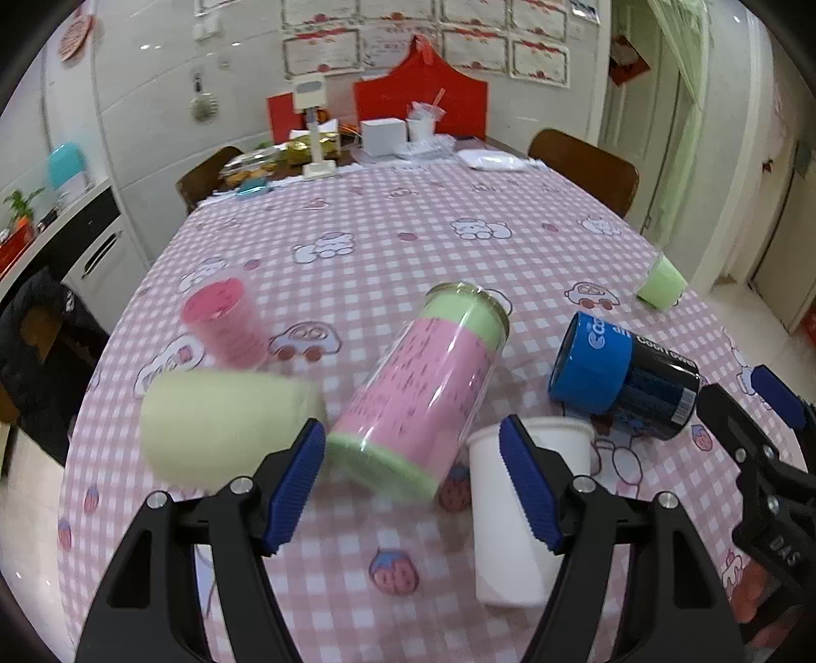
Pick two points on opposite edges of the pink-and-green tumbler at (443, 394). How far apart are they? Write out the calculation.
Real span ≈ 6.0 cm
Edges: (381, 361), (477, 412)
Apparent span = √((477 − 381)² + (412 − 361)²) = 109 px
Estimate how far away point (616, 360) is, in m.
0.167
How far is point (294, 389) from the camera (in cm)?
16.0
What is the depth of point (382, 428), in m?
0.140
